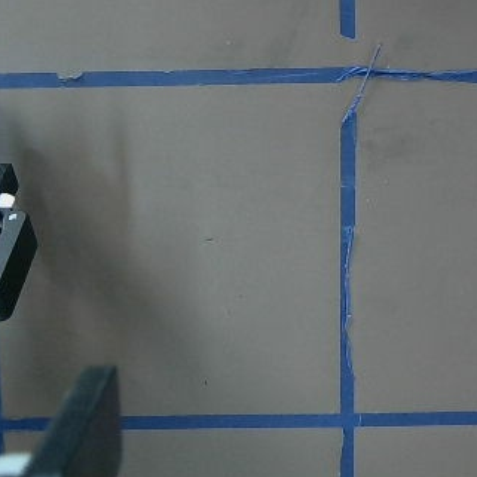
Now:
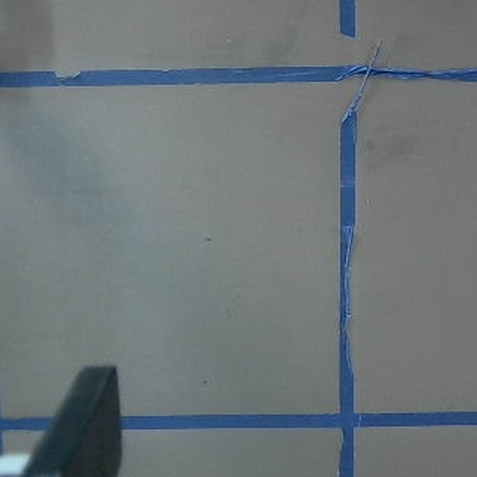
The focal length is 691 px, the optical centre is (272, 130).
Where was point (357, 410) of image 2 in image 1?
[357, 410]
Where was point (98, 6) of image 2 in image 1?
[100, 8]
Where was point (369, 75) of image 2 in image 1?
[369, 76]
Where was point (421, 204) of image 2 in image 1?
[421, 204]
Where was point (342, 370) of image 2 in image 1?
[342, 370]
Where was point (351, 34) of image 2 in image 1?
[351, 36]
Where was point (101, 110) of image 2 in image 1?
[103, 111]
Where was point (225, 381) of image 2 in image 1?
[225, 381]
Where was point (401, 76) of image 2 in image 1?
[401, 77]
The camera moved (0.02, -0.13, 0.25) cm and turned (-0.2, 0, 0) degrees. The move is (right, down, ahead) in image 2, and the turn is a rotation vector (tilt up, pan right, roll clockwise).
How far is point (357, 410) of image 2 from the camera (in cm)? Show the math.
Match in image 1: (357, 410)
Lens distortion: small
With the camera's turn undone = (357, 410) rotated by (0.2, 0, 0) degrees = (357, 407)
Shift in y = 407 - 410 = -3 px, too small to triangulate
Estimated depth: about 47.2 cm
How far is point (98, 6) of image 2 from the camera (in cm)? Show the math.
Match in image 1: (100, 8)
Lens distortion: small
With the camera's turn undone = (100, 8) rotated by (0.2, 0, 0) degrees = (100, 6)
Shift in x = 100 - 98 = 2 px, too small to triangulate
Estimated depth: about 43.8 cm
